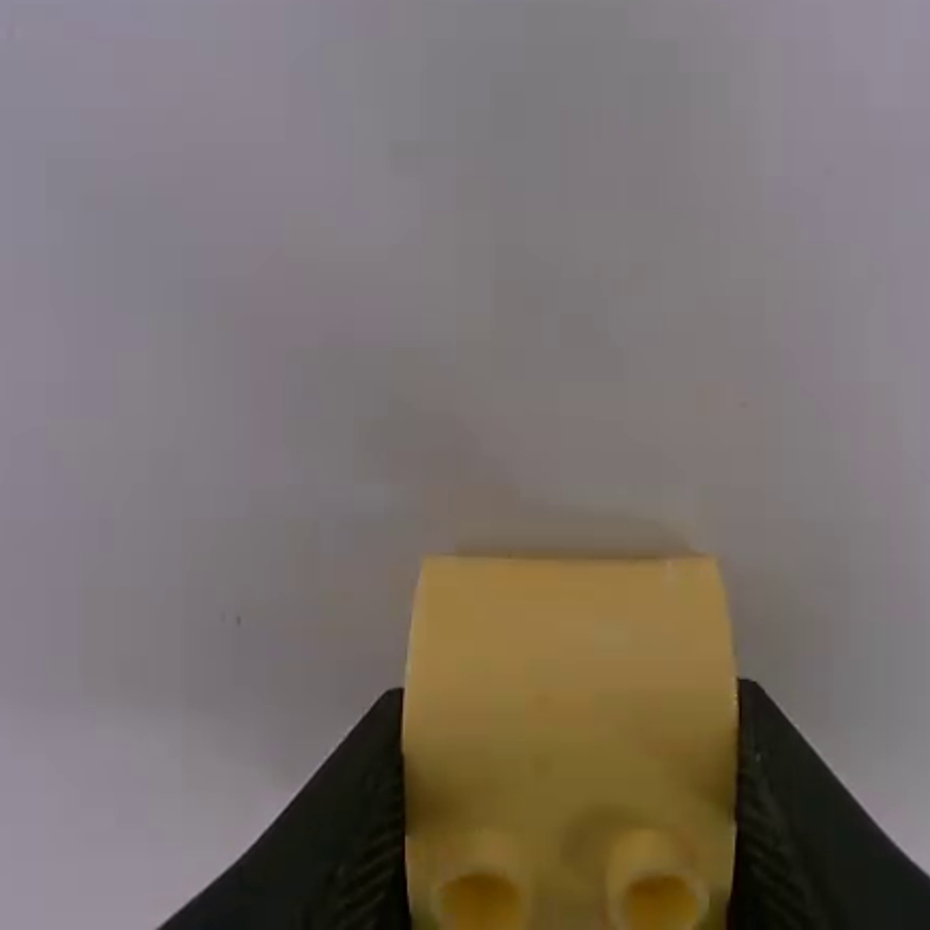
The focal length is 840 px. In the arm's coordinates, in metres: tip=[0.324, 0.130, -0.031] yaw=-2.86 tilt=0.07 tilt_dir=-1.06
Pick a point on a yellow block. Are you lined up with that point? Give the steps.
Yellow block: pixel (571, 676)
Going straight down, the gripper lands at: (568, 733)
Gap right in the image ≈ 0.001 m
Gap up in the image ≈ 0.017 m
Image right, in the arm's axes = (cos(yaw), sin(yaw)) = (cos(-2.86), sin(-2.86)) = (-0.961, -0.278)
Image up, in the arm's axes = (-sin(yaw), cos(yaw)) = (0.278, -0.961)
Move = gap right × image right + gap up × image up = 0.001 × (-0.961, -0.278) + 0.017 × (0.278, -0.961) = (0.004, -0.017) m
Goal = tip + move = (0.324, 0.130) + (0.004, -0.017) = (0.328, 0.113) m
Length of the move = √(0.004² + (-0.017)²) = 0.017 m
Lined up (within 0.02 m)? 0.017 < 0.02, so yes
